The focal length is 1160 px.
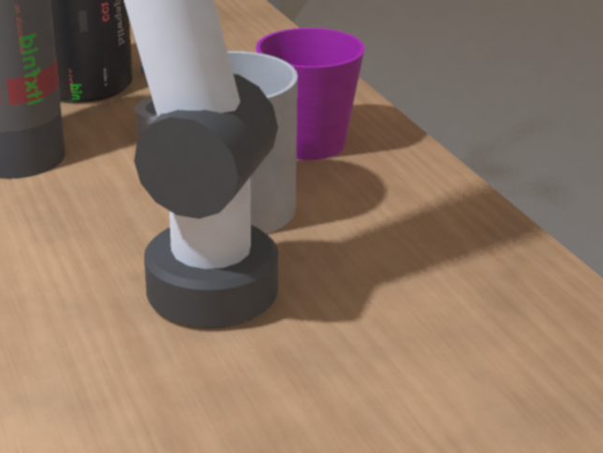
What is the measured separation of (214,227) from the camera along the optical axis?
0.698 m

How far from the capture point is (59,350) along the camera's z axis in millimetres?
695

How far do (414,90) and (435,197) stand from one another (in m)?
1.886

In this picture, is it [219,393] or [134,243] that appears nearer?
[219,393]

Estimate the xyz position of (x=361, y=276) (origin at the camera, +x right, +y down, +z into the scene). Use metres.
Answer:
(0.040, 0.034, 0.772)

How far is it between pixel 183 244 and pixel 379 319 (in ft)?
0.432

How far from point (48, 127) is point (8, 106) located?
0.039 metres

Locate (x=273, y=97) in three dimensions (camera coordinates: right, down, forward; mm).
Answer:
(-19, -86, 770)

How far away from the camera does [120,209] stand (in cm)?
84.7

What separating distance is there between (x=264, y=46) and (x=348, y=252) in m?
0.209

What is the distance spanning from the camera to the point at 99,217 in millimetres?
836

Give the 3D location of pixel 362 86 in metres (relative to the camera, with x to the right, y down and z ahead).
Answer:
(0.055, -0.127, 1.050)

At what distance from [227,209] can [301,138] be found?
225mm

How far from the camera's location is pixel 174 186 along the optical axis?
2.218 feet

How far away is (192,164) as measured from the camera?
665 millimetres

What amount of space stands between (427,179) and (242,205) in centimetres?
23.3

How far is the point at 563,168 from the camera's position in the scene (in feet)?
7.818

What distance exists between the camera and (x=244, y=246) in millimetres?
720

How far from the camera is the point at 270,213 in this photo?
813mm
